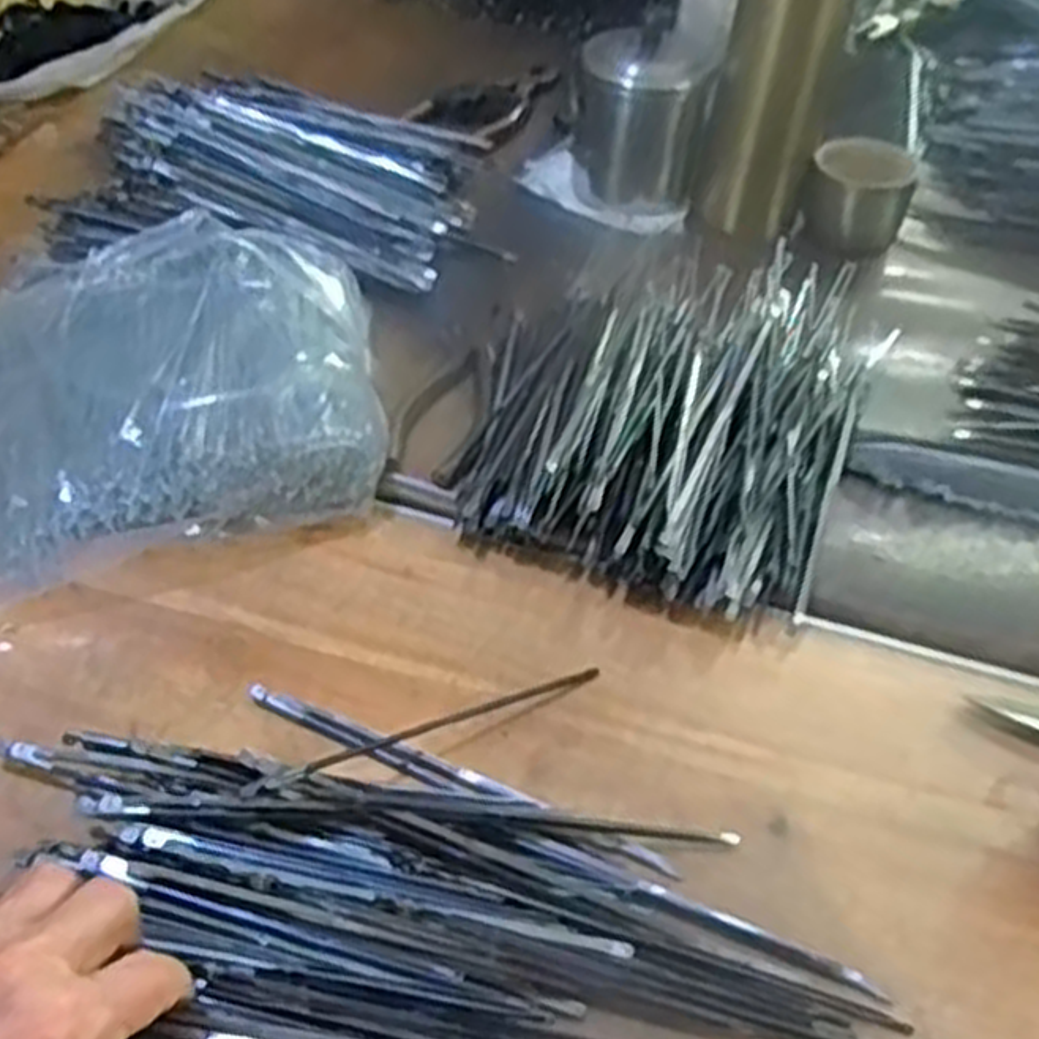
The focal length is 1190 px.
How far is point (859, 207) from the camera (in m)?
0.726
